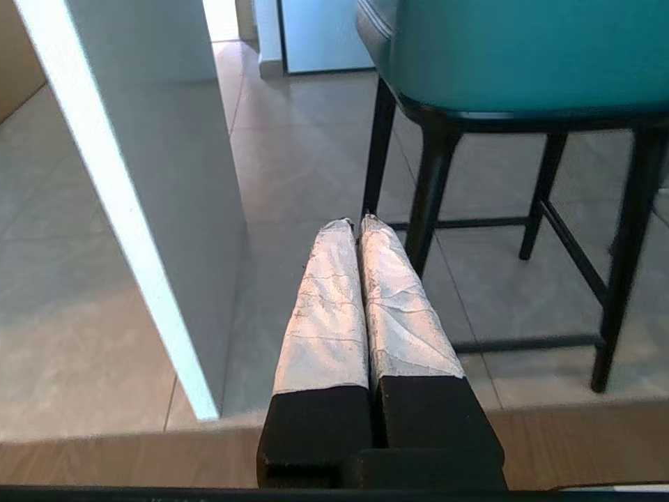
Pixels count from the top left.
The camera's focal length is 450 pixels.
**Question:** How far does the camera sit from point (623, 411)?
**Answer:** 32.9 inches

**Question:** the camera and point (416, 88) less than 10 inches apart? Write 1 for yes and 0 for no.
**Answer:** 0

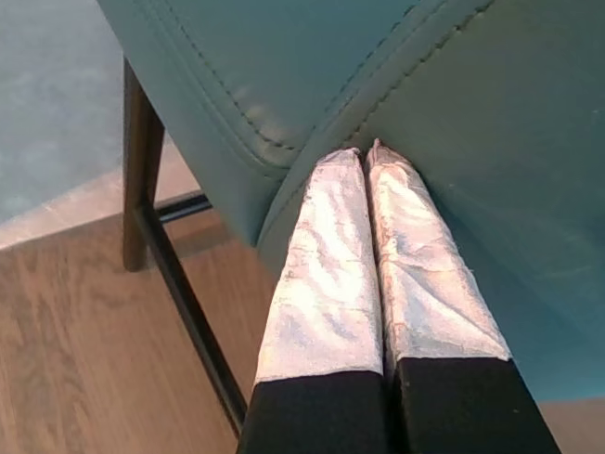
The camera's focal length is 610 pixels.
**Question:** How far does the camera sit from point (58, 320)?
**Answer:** 30.7 inches

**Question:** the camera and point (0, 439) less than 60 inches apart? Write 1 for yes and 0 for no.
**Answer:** 1

